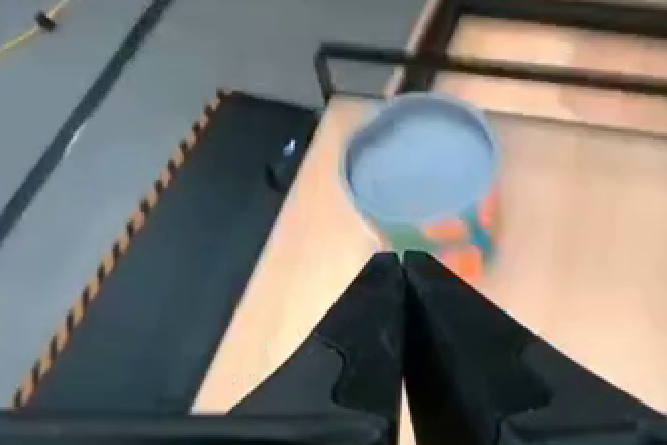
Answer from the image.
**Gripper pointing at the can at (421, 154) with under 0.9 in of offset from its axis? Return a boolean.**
false

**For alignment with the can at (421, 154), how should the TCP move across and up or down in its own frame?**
right 24 mm, down 31 mm

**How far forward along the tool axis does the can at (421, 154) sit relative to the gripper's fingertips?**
152 mm

